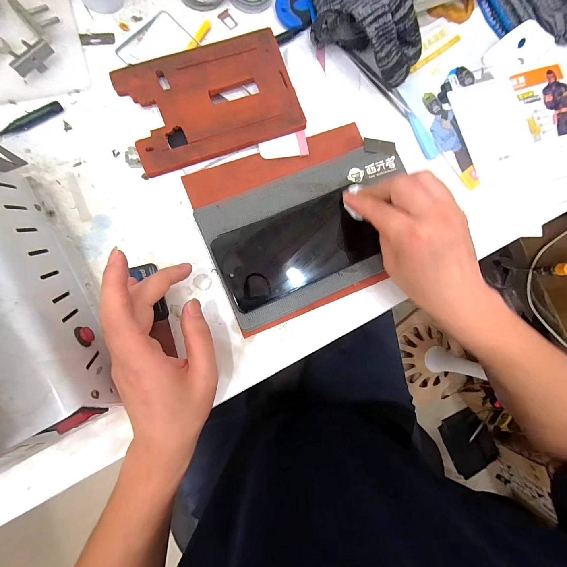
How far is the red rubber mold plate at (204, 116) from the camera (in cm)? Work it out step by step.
Endpoints: (135, 148), (297, 96)
Actual size ~ 17.1 cm
Size in the image = sqrt((297 - 135)**2 + (148 - 96)**2) = 170 px
Focal length ~ 280 px
Depth = focal length * actual size / size in the image = 280 * 17.1 / 170 = 28.2 cm
